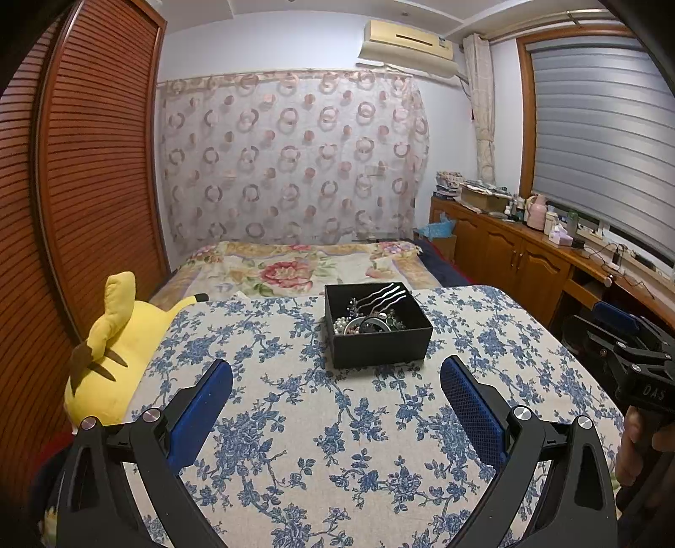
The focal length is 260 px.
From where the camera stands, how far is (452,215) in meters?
1.966

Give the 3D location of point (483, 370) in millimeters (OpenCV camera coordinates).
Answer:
(207, 118, 313)

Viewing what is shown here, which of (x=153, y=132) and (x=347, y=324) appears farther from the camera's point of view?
(x=153, y=132)

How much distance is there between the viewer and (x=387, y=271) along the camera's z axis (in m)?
1.269

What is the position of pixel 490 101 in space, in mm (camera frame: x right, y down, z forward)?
(1337, -1617, 1522)

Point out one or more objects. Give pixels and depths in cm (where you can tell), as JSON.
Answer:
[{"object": "black open box", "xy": [382, 347], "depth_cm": 31.5}, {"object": "floral blanket", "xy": [290, 270], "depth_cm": 126.2}, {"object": "wooden wardrobe", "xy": [85, 168]}, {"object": "yellow plush toy", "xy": [109, 350]}, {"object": "wavy metal hair fork", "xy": [385, 293], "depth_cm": 41.6}, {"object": "blue-flowered tablecloth", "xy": [295, 421], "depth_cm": 25.2}]

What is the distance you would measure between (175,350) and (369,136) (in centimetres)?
214.9

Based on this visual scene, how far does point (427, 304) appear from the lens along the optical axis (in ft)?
1.541

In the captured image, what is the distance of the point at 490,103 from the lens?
1534 millimetres

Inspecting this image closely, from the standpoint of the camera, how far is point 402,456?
21.3 cm

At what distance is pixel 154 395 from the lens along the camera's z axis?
25.3cm

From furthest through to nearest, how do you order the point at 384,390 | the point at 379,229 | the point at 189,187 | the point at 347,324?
the point at 379,229
the point at 189,187
the point at 347,324
the point at 384,390

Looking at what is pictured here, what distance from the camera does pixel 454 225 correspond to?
1.948 metres

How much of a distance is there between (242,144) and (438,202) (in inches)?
69.36

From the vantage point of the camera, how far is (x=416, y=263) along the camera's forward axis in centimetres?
135.8

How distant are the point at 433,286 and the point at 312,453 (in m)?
1.041

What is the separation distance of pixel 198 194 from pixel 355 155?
4.441ft

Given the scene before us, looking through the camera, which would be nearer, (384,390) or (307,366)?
(384,390)
